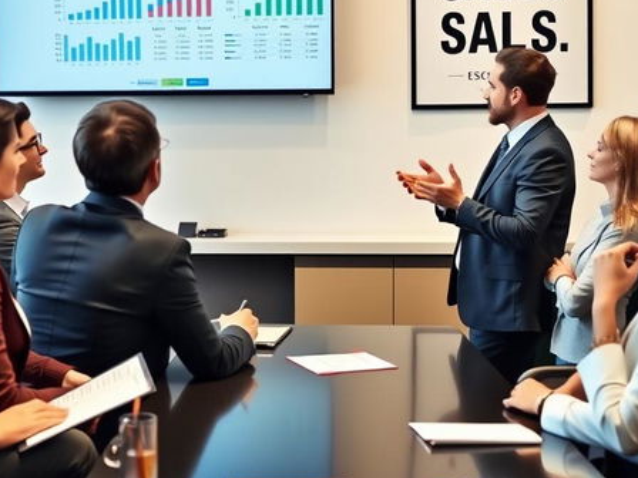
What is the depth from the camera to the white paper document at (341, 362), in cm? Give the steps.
Opposite edges: (287, 357), (396, 366)
Actual span across the view ≈ 26.6 cm
Apparent span = √((396 - 287)² + (366 - 357)²) = 109 px
Focal length ≈ 1010 px
Distance from the camera = focal length × actual span / apparent span = 1010 × 26.6 / 109 = 246.5 cm
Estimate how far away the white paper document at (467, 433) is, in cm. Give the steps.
Opposite edges: (416, 435), (539, 435)
Actual span across the view ≈ 22.5 cm
Apparent span = 539 - 416 = 123 px
Distance from the camera = focal length × actual span / apparent span = 1010 × 22.5 / 123 = 184.8 cm
